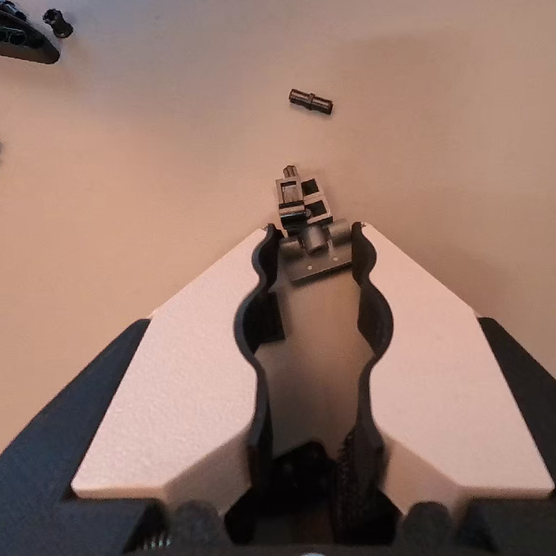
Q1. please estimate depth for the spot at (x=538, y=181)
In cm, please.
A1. 14.8

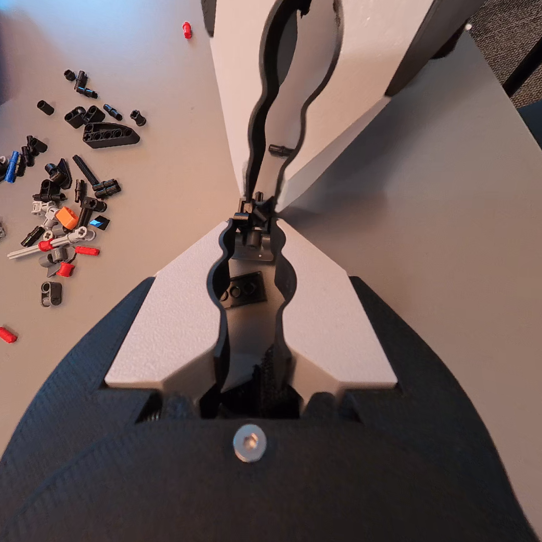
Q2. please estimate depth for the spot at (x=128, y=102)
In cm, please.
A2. 18.5

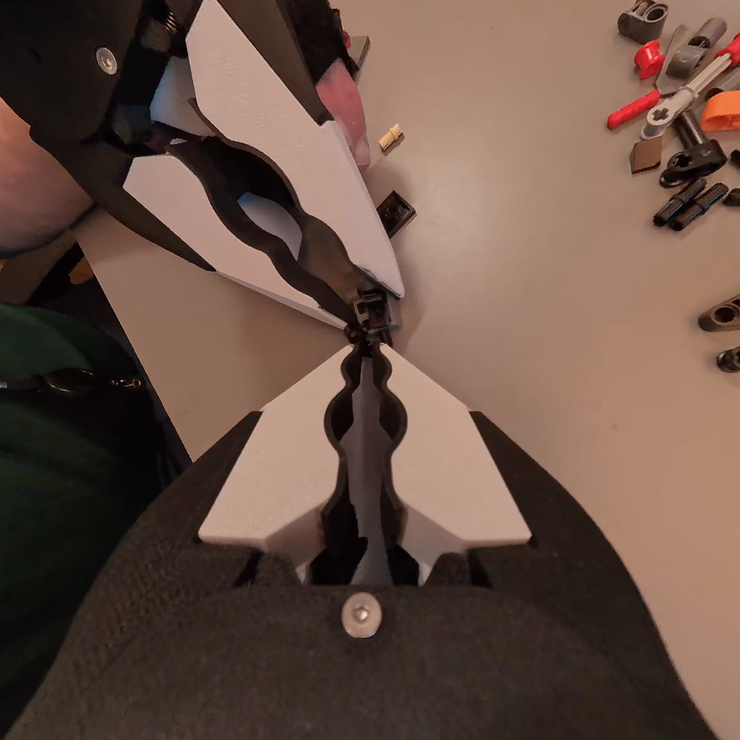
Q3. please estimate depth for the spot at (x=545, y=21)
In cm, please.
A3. 15.0

